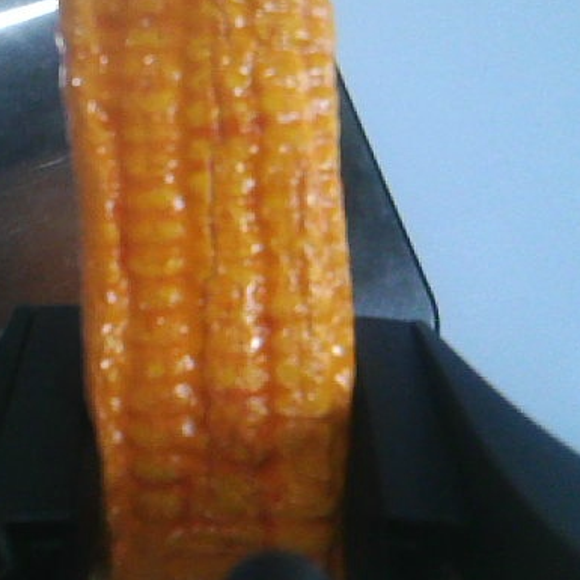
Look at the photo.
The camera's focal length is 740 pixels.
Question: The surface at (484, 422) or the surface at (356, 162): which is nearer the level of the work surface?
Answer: surface at (356, 162)

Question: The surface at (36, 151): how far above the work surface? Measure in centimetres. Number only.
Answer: 3.8

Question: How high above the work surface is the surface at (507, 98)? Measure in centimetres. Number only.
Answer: 0.0

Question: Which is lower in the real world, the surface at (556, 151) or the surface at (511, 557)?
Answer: surface at (556, 151)

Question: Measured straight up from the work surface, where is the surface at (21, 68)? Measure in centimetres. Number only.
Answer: 3.8

